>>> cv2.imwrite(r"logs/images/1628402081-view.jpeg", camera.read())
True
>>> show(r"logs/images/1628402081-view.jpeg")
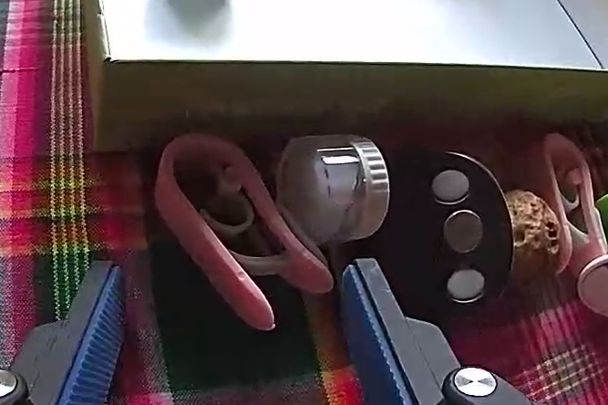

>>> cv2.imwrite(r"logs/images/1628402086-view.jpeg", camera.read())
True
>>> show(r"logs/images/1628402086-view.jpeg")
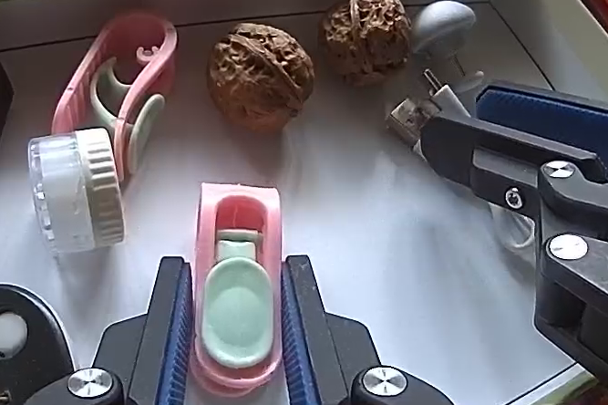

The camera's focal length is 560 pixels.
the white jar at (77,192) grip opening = 19 mm
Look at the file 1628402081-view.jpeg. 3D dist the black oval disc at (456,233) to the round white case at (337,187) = 33 mm
